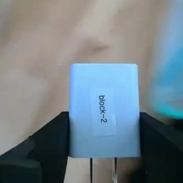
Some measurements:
> Give an estimate of the distance between point <55, 95> and the small white charger block at <104, 109>.
About 13.0 centimetres
> Give me the depth of the small white charger block at <104, 109>.
About 9.7 centimetres
> i need the depth for point <128, 50>
About 24.5 centimetres
> Estimate how far point <138, 30> lies from point <128, 50> in the physical scene.
About 3.0 centimetres
> Which is closer to where the photo was taken from, point <138, 30> or point <33, 88>?
Point <33, 88>
> Give the depth of point <55, 95> relative to the camera.
About 21.9 centimetres
> Estimate the real-world distance between point <33, 88> and point <84, 30>.
About 8.8 centimetres
